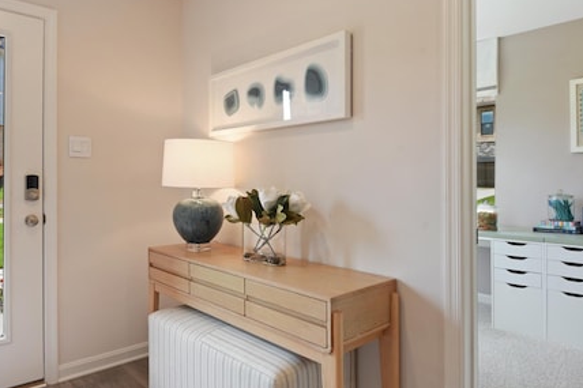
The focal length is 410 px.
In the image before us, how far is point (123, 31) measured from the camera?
2.53 m

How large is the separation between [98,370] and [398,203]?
2032 millimetres

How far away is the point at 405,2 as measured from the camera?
63.7 inches

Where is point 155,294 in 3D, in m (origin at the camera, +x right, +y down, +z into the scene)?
(-0.77, 0.57, 2.31)

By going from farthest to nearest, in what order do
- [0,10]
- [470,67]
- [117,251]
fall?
1. [117,251]
2. [0,10]
3. [470,67]

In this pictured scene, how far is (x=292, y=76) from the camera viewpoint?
6.61 feet

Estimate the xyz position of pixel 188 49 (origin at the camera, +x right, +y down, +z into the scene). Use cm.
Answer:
(-71, -98, 276)

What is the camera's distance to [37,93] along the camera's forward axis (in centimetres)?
219

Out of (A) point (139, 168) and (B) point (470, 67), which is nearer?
(B) point (470, 67)

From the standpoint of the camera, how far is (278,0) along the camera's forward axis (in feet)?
7.00

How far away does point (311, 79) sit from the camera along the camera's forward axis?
1.92 meters

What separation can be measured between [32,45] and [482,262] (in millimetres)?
3862

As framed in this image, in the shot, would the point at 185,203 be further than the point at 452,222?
Yes

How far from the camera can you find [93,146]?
7.91ft

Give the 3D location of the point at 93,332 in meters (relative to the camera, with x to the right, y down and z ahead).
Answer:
(-1.20, 0.84, 2.44)

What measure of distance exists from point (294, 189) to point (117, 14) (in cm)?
161

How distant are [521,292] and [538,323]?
0.24m

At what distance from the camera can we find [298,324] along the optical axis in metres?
1.47

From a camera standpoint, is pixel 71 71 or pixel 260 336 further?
pixel 71 71

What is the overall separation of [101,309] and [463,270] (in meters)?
2.07

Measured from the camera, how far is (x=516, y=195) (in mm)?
3717

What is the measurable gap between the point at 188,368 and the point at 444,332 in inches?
42.4

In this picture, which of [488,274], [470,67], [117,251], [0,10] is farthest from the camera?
[488,274]
